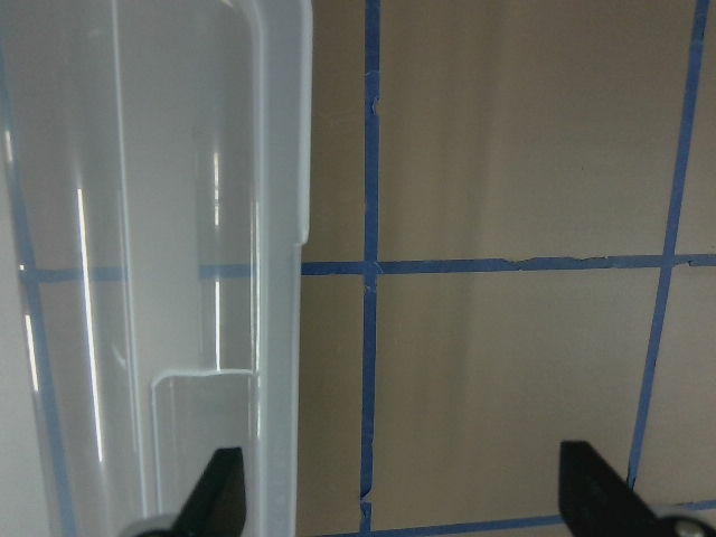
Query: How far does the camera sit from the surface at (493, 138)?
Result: 0.370 m
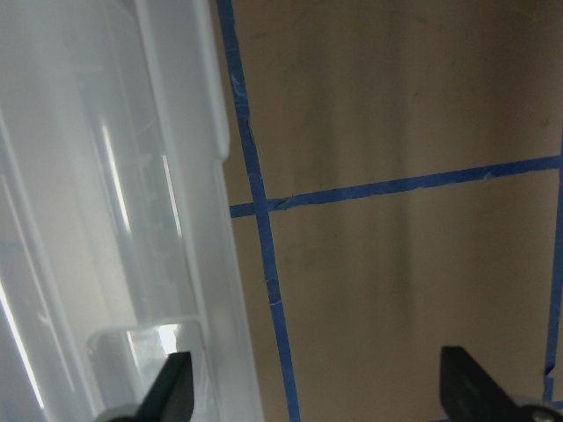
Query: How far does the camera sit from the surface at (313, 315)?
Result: 0.344 m
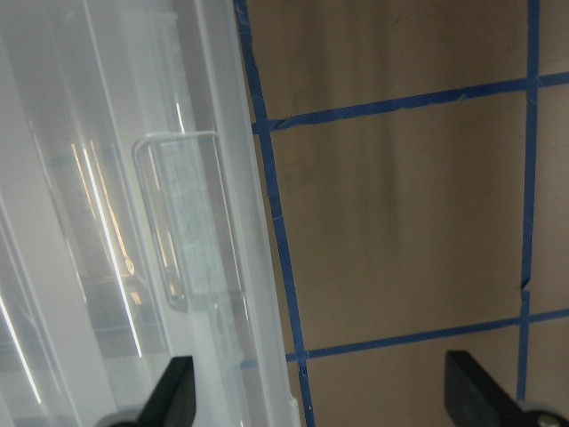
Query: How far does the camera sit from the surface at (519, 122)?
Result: 0.367 m
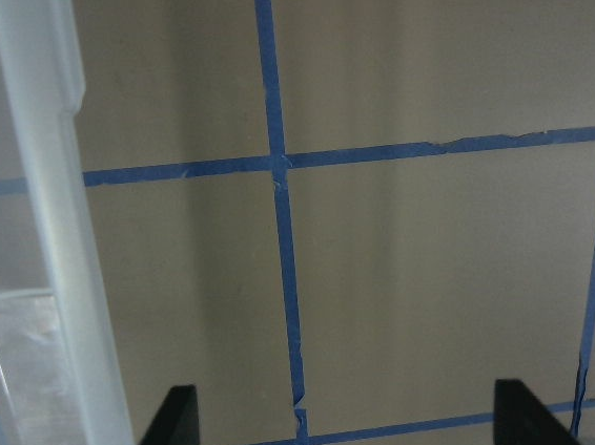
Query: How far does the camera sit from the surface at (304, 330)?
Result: 0.372 m
